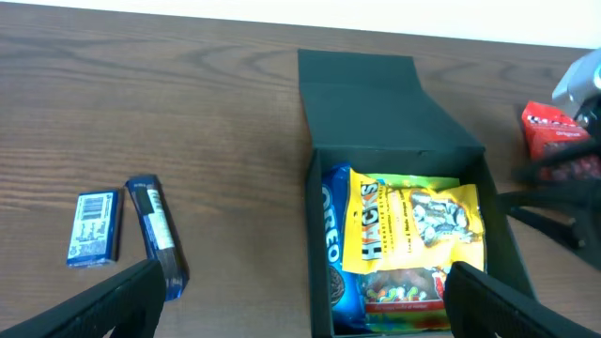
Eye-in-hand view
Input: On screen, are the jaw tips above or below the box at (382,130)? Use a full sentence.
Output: The jaw tips appear below the box at (382,130) in the picture.
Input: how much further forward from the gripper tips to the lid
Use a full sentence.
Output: The remaining forward travel before the fingers are even with the lid is 33.9 centimetres.
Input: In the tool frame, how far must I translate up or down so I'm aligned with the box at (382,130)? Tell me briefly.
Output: It's 4.6 centimetres down.
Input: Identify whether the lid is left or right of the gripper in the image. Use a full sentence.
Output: Relative to the end effector, the lid falls on the right.
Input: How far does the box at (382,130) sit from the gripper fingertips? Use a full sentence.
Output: The straight-line distance between the gripper tips and the box at (382,130) is 29.8 centimetres.
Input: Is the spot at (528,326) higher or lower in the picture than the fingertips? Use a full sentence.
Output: The spot at (528,326) is lower in the picture.
